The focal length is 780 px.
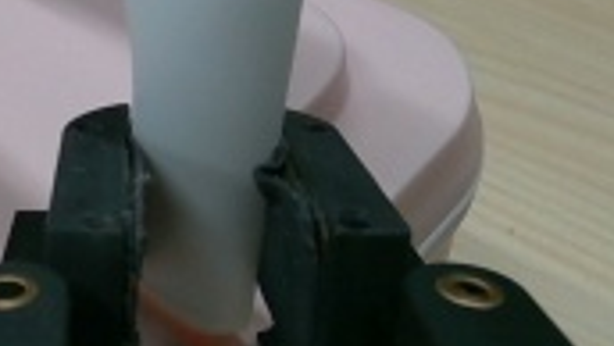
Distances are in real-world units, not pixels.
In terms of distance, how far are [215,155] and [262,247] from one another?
0.014 m

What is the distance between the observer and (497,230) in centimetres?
30.6

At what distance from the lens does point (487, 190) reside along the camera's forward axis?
316 millimetres

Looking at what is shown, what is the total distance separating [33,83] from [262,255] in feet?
0.288

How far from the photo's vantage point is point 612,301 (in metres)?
0.288

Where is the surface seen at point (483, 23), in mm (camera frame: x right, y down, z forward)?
(78, -69, 376)

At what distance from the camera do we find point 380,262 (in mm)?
78

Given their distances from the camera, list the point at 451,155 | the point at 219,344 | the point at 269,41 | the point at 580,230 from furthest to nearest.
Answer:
the point at 580,230 > the point at 451,155 > the point at 219,344 > the point at 269,41

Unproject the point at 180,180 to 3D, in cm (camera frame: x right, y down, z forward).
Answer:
(-1.5, 0.1, 9.1)

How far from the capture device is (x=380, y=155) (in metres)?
0.157

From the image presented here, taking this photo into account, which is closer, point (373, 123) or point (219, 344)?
point (219, 344)

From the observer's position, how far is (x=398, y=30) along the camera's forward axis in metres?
0.185

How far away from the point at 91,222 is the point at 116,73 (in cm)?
9.7

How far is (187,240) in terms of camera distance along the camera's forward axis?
9.5 cm

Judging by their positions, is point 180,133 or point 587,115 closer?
point 180,133

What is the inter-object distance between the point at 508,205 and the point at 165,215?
0.774 ft

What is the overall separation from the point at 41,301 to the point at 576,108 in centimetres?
30.8

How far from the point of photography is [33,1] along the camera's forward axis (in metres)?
0.176

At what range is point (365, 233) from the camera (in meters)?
0.077

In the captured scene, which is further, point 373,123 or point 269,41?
point 373,123

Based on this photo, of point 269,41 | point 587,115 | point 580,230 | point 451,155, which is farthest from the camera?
point 587,115

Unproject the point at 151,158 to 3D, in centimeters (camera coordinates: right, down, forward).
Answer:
(-1.8, -0.2, 9.1)
